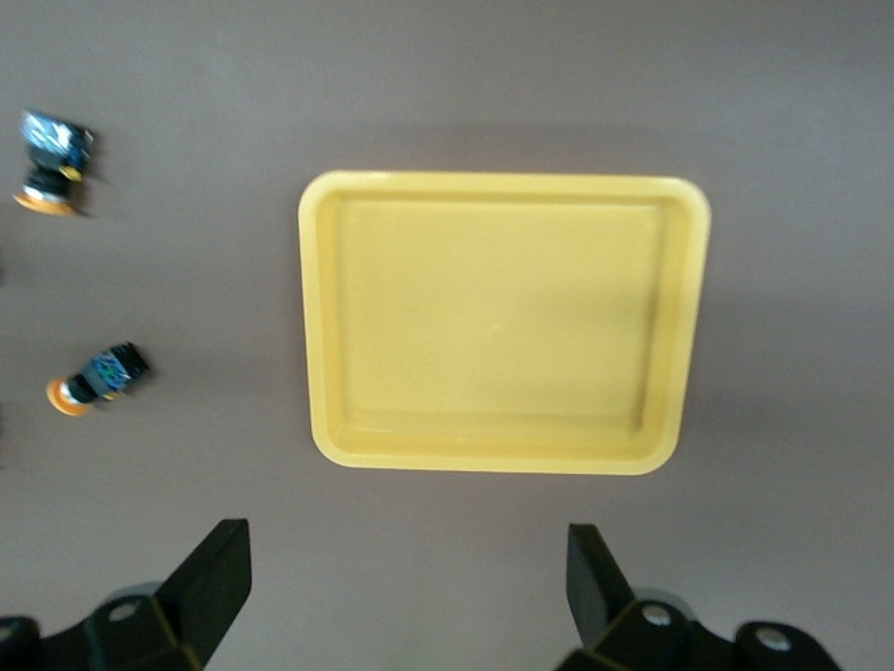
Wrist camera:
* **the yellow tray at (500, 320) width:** 33.4 centimeters
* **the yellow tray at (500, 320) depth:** 48.5 centimeters
